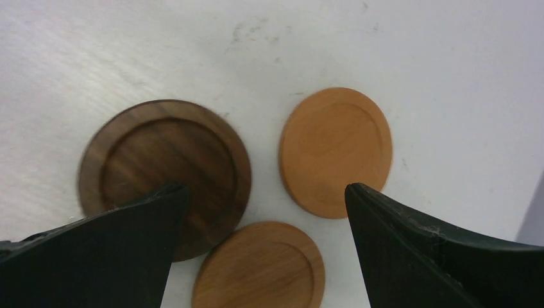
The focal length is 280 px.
- the smooth coaster located at x=167, y=142 distance from fingertips (inches): 2
